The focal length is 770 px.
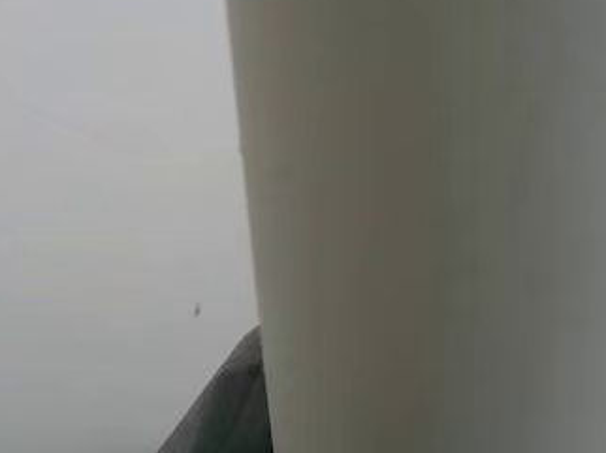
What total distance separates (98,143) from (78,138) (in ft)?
0.051

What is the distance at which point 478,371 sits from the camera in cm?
5.6

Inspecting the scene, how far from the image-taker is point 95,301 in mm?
590

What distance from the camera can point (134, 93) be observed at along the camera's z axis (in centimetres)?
55.7

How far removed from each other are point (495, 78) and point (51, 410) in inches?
23.52

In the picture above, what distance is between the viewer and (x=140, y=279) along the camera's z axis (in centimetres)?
61.1

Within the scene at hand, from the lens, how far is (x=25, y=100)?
0.509m

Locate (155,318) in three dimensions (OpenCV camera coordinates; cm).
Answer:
(-11.7, 7.5, 63.3)

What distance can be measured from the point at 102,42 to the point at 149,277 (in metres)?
0.181

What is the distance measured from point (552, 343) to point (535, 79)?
0.019 meters

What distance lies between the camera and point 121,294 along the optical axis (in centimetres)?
60.3

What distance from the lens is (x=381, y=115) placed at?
0.178 ft

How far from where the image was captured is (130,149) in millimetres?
568

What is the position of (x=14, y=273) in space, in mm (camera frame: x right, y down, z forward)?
(-192, 33, 539)

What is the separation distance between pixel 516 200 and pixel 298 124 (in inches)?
0.67

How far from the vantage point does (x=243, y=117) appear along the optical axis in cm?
6.4

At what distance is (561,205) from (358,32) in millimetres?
18

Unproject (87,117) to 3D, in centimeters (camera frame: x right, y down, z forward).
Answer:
(-14.1, -7.1, 53.9)
